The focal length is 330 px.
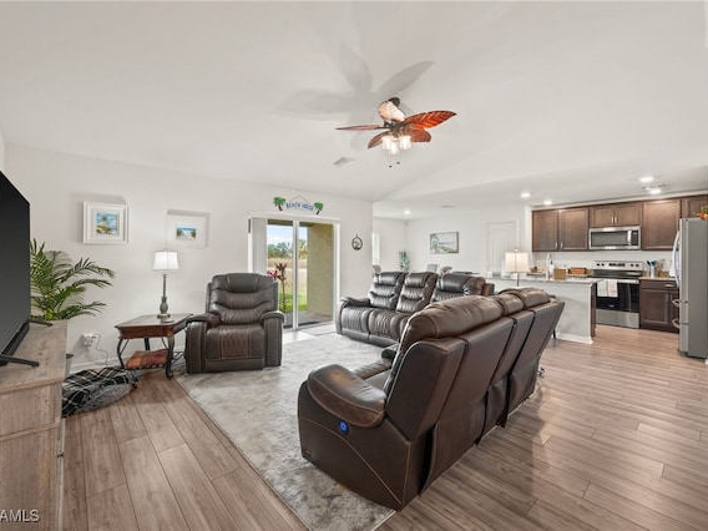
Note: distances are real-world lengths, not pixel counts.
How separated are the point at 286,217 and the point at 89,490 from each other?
14.2 ft

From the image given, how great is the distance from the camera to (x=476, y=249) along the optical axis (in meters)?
8.58

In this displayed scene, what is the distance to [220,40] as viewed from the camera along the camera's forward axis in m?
2.49

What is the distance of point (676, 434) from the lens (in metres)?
2.40

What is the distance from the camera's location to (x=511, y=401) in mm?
2442

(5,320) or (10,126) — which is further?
(10,126)

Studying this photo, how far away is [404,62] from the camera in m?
3.01

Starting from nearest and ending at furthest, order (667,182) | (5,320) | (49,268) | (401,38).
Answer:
(5,320)
(401,38)
(49,268)
(667,182)

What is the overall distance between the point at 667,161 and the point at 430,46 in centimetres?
336

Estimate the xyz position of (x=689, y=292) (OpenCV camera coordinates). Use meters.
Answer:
(4.25, 0.34, 4.24)

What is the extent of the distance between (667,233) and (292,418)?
6.85 meters

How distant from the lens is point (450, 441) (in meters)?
1.80

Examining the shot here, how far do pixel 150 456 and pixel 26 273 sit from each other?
1.43 metres

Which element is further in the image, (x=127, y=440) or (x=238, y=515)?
(x=127, y=440)

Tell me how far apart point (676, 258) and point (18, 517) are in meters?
6.50

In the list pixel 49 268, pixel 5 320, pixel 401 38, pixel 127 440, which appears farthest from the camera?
pixel 49 268

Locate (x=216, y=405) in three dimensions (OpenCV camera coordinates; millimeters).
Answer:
(-1159, 1180, 2800)

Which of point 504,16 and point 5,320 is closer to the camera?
point 5,320

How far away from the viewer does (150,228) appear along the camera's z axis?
13.9 feet

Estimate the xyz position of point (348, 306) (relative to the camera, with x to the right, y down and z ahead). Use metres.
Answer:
(-0.09, 0.64, 5.22)

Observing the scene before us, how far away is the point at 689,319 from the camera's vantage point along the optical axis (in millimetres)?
4209

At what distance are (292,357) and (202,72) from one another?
124 inches

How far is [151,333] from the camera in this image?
344 centimetres
